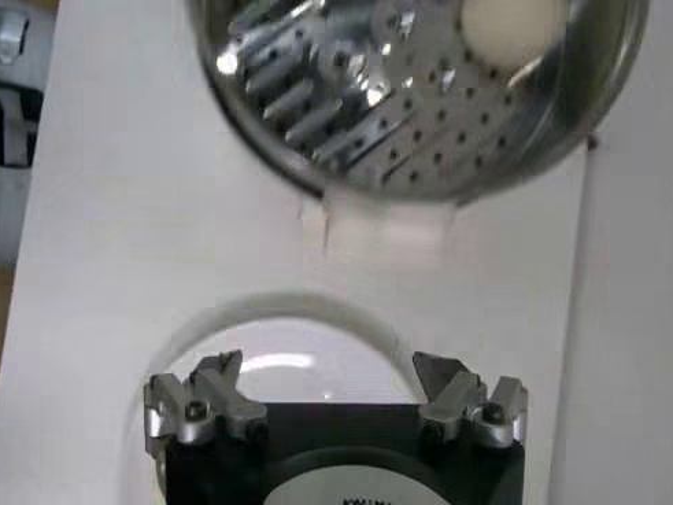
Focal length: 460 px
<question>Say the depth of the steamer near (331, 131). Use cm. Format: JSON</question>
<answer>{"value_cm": 33.9}</answer>
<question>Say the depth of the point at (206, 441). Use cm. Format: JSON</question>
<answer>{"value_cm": 14.3}</answer>
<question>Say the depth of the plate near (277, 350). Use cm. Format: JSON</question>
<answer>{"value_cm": 45.3}</answer>
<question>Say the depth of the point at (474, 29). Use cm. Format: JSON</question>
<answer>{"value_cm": 34.5}</answer>
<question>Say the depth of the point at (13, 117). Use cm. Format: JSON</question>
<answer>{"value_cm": 86.9}</answer>
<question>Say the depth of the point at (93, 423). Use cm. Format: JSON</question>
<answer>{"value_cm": 43.6}</answer>
